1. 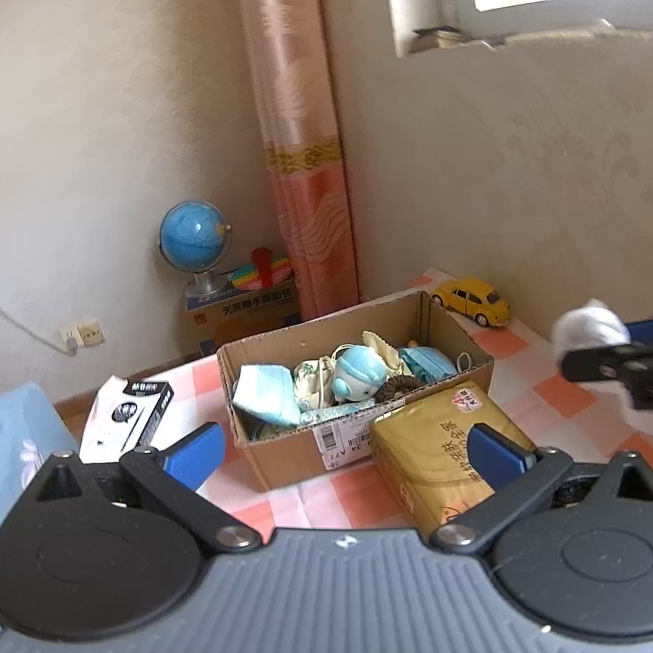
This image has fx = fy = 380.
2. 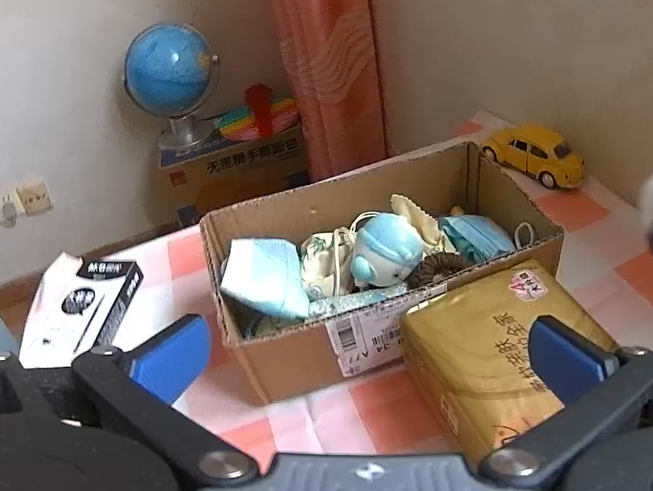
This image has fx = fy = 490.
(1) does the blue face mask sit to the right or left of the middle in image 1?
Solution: right
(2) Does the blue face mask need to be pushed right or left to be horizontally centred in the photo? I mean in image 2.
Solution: left
